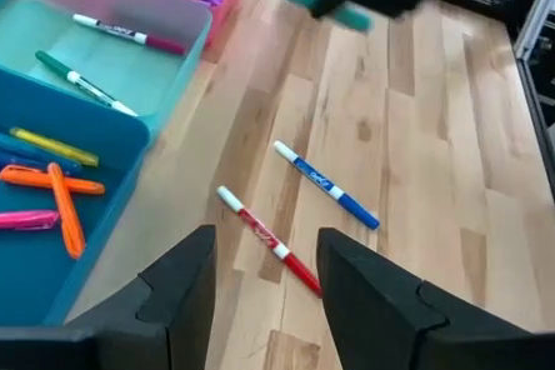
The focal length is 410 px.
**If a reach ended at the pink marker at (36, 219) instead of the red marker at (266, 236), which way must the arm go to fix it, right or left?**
right

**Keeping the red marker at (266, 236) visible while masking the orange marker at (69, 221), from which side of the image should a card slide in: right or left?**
left

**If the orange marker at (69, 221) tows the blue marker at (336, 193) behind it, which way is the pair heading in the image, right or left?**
left

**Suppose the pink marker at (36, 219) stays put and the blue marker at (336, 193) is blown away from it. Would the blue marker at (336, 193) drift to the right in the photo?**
yes

